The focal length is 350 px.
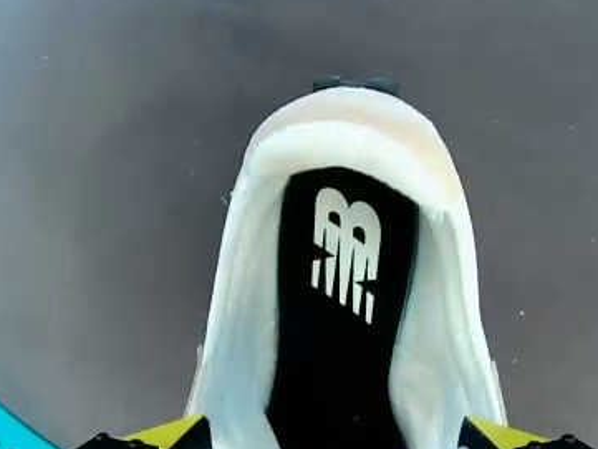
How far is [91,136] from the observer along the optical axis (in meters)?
0.219

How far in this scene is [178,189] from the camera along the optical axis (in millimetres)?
208

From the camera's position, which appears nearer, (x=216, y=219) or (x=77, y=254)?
(x=216, y=219)

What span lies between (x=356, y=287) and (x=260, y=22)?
168 mm

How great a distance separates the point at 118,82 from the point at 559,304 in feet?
1.076

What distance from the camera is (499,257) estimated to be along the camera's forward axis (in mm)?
176

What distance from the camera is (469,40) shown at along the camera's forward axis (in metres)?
0.170

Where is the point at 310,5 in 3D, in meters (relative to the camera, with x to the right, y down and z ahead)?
(0.003, -0.136, 0.186)

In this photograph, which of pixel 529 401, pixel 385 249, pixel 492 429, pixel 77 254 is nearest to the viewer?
pixel 492 429

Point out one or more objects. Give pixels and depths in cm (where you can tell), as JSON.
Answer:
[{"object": "shoe", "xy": [244, 357]}, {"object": "table", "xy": [58, 181], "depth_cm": 22.8}, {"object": "insole", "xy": [340, 330], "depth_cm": 15.3}]

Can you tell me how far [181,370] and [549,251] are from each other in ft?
0.826

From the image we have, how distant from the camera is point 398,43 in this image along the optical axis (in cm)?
17.9

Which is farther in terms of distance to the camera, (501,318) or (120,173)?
(120,173)

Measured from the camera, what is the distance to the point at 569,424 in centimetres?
16.9

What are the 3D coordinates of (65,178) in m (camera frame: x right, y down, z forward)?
(-0.180, -0.044, 0.226)

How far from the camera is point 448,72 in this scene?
175 millimetres

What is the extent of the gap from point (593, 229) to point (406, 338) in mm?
147

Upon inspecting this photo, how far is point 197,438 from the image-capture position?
8.8 centimetres
